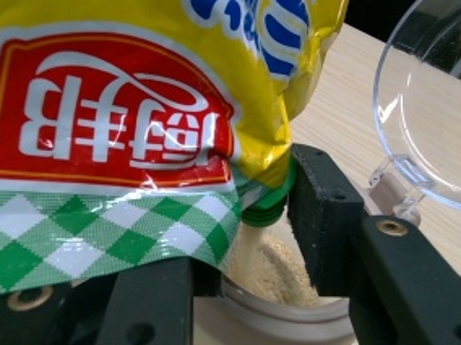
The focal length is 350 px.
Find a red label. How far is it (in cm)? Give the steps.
Location: (111, 114)
Endpoints: (106, 183), (115, 32)
Size in pixels = √((115 - 106)² + (183 - 32)²) = 151 px
Real size ≈ 2.7 cm
Distance from the camera = focal length × real size / size in pixels = 350 × 2.7 / 151 = 6.3 cm
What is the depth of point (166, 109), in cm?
7.0
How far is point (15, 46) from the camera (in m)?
0.06
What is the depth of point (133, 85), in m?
0.07
